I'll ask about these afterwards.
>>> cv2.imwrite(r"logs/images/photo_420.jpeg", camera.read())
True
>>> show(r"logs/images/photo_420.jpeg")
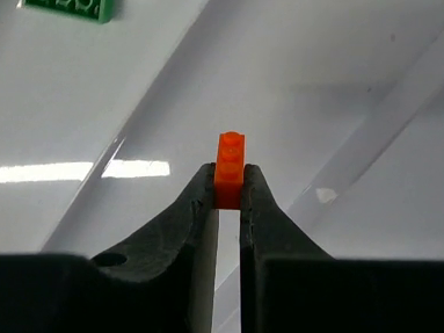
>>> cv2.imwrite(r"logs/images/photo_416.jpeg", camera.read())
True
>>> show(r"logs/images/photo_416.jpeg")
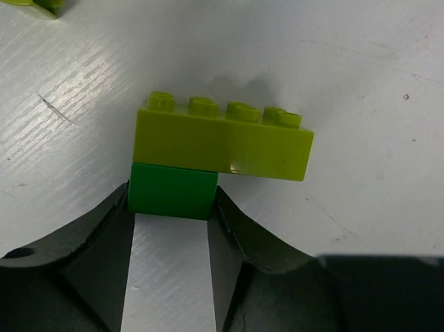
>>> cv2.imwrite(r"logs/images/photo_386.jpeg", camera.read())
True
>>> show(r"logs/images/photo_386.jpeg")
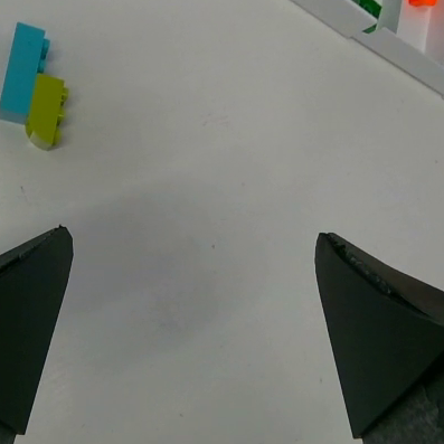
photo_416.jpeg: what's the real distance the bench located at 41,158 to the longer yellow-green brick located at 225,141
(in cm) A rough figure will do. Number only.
8
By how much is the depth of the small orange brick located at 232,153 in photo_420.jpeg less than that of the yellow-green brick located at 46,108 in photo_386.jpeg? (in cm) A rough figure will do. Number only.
17
